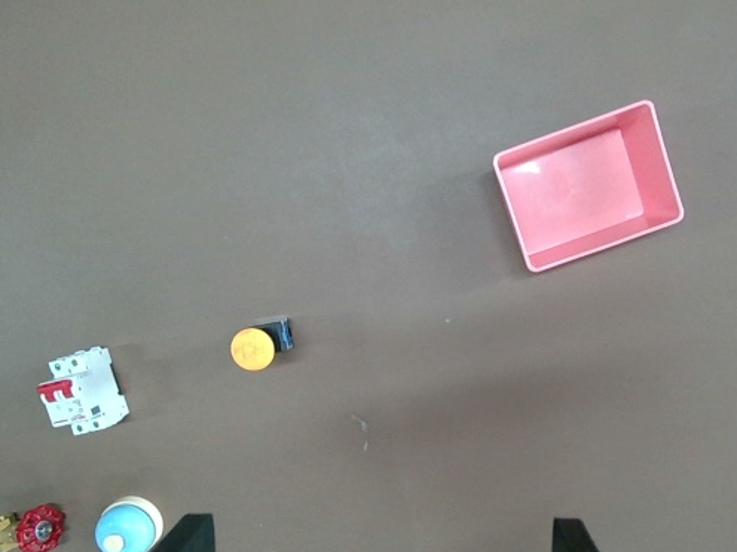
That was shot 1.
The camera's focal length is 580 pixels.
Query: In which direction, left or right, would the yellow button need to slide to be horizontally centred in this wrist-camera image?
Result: Right
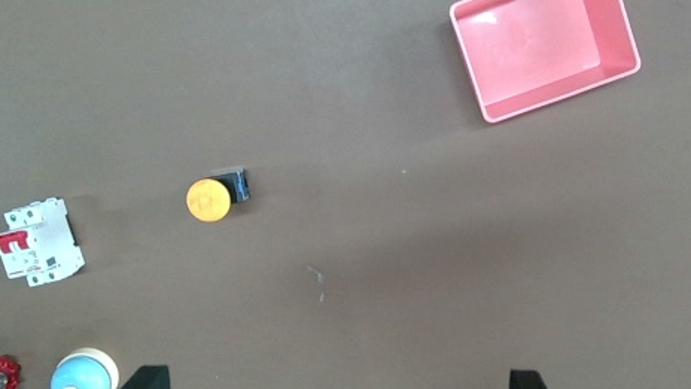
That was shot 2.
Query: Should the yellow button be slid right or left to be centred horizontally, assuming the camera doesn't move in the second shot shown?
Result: Right
